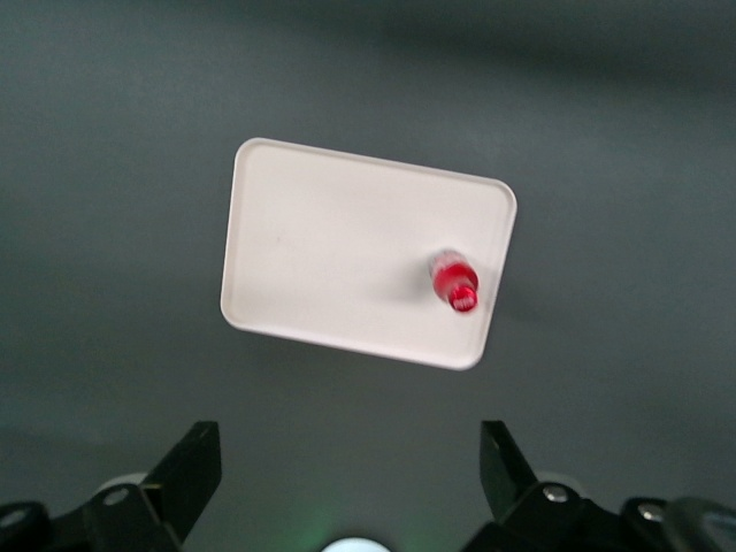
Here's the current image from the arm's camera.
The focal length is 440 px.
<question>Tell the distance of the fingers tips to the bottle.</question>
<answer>approximately 354 mm</answer>
